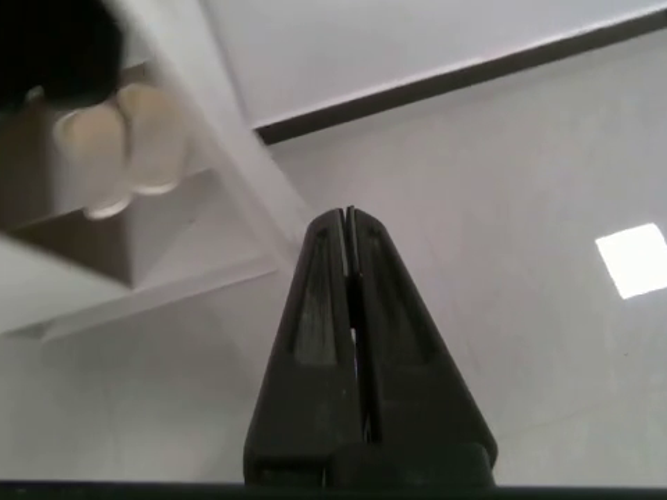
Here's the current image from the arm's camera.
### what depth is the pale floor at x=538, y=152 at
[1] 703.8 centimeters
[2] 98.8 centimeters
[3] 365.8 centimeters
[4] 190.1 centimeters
[2] 98.8 centimeters

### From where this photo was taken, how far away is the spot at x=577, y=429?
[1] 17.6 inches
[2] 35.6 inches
[2] 35.6 inches

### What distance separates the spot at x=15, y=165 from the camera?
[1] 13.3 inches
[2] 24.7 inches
[2] 24.7 inches

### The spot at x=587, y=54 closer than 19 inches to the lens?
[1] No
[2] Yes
[1] No

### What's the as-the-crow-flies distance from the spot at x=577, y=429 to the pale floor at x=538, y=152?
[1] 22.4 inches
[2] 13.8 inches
[1] 22.4 inches

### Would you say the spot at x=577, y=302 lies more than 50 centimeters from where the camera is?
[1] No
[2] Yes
[2] Yes

